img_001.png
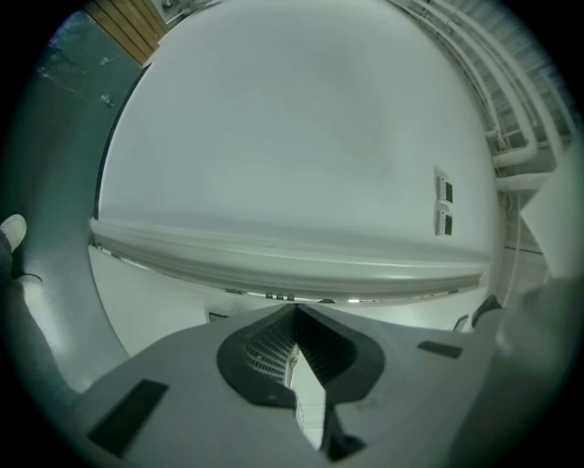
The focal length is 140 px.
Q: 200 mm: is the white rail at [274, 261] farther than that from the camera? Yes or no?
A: yes
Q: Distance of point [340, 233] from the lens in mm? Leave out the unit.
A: 309
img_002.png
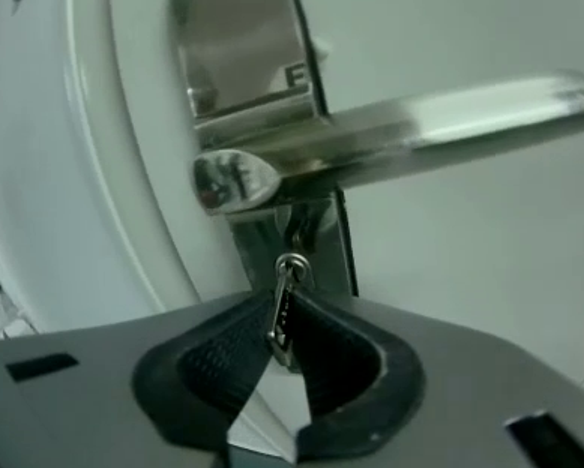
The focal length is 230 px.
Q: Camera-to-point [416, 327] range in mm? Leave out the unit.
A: 74
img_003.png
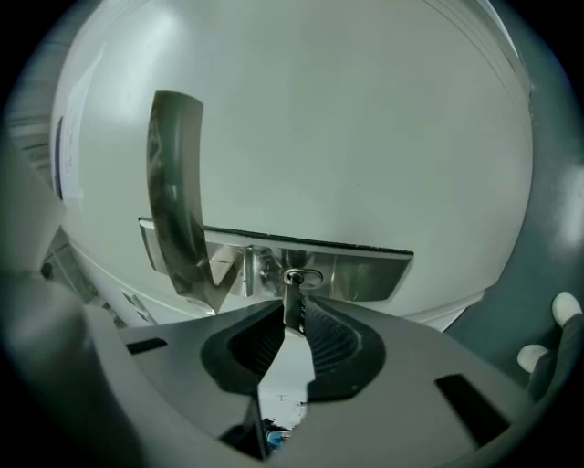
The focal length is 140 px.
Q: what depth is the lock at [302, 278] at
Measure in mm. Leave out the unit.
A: 142
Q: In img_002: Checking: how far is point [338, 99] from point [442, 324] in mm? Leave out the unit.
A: 114
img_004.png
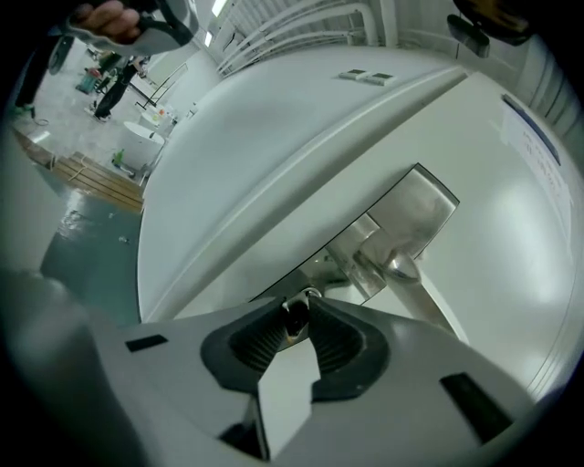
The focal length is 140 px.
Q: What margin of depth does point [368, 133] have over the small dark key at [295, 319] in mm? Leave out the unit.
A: 90
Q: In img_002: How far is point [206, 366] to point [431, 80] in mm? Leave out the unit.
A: 157
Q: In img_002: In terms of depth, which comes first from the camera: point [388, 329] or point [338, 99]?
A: point [388, 329]
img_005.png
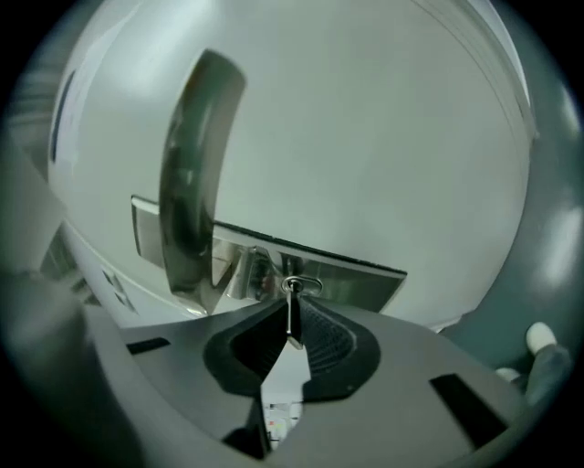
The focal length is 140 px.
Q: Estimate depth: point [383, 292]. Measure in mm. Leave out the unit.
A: 156
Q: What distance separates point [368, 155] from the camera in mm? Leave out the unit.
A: 107
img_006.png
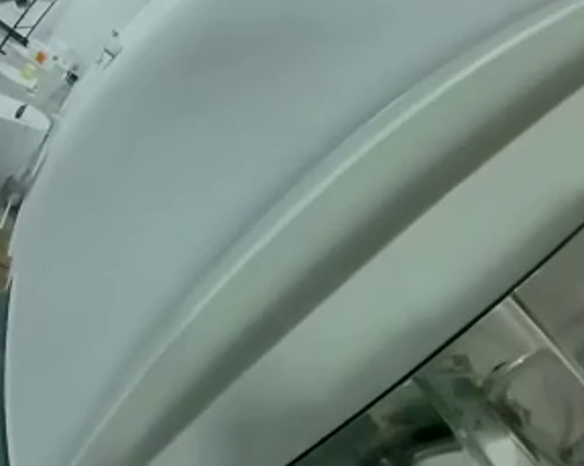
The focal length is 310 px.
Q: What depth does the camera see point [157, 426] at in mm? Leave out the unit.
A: 221
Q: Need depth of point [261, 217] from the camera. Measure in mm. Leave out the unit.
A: 291
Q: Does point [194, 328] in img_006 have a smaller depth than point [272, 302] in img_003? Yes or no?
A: no
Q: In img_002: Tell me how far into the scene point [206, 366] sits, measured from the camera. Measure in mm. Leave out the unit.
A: 73
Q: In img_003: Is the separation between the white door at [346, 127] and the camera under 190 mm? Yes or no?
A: yes
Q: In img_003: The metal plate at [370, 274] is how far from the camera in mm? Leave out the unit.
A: 145
